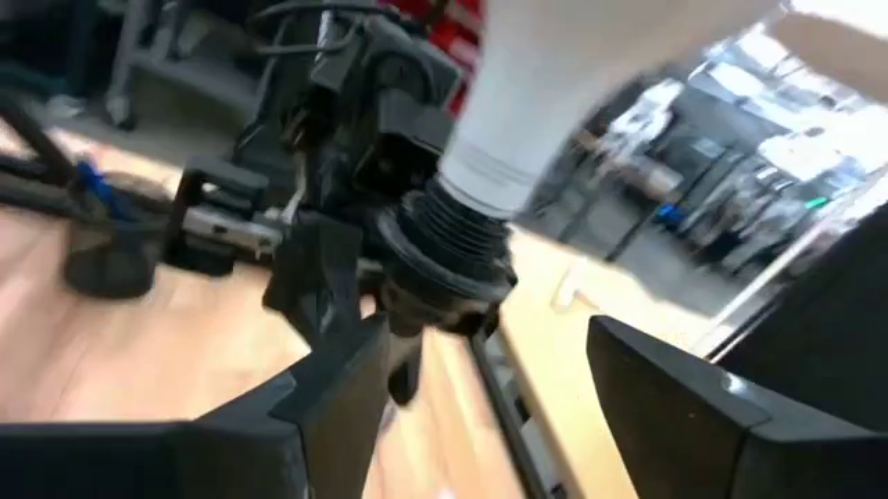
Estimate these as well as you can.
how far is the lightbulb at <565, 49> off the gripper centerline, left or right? 23 millimetres to the right
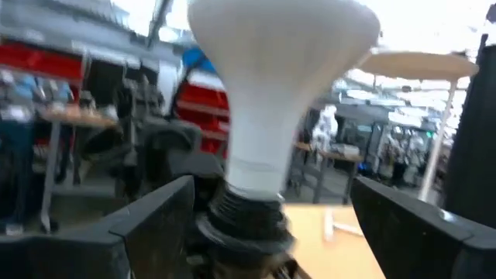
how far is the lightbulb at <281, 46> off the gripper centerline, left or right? 4 millimetres to the right
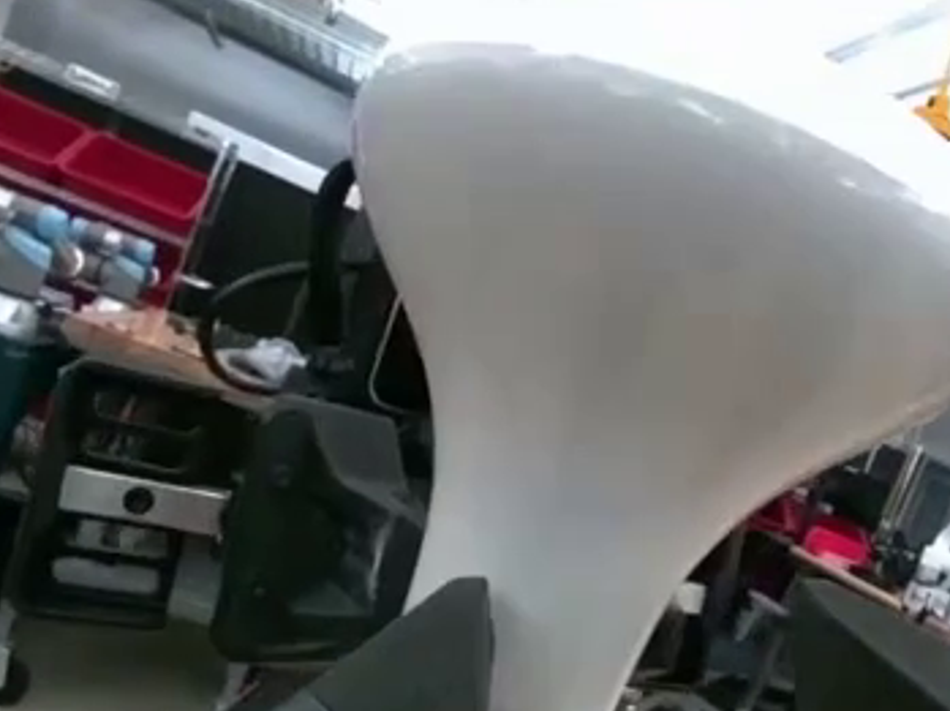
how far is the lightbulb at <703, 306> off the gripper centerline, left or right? 5 millimetres to the right
